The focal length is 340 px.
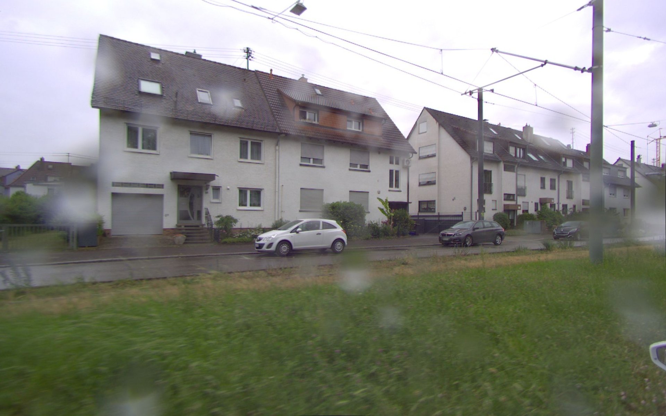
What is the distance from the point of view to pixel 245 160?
20541 millimetres

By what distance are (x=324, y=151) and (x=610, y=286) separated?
62.6ft

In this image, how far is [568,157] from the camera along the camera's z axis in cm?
4206

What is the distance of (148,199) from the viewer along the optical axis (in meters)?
18.2

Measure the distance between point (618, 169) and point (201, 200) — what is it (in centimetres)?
5903

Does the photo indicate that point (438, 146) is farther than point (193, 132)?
Yes

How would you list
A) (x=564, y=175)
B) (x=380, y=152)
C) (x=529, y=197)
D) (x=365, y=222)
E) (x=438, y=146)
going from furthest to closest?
1. (x=564, y=175)
2. (x=529, y=197)
3. (x=438, y=146)
4. (x=380, y=152)
5. (x=365, y=222)

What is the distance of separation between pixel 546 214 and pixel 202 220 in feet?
111

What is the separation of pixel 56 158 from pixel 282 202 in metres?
81.7

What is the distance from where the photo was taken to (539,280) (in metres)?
6.56

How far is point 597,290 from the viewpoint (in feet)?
18.3

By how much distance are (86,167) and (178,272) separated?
261ft

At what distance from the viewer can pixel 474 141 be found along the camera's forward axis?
3250 centimetres

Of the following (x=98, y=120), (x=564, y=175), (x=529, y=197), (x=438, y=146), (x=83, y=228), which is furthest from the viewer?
(x=564, y=175)

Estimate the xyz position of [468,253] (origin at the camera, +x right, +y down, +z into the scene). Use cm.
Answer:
(486, 153, 1247)

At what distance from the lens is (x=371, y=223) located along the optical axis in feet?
72.8

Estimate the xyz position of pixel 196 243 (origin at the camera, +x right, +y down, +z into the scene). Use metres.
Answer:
(-6.50, 1.47, 15.94)

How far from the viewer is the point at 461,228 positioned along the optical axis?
19081 millimetres

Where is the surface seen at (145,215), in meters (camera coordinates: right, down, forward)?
(-10.07, 0.28, 18.12)

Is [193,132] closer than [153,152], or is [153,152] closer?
[153,152]

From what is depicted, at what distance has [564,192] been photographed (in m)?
40.7

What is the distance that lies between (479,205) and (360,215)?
1085 cm

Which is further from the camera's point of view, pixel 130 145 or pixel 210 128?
pixel 210 128
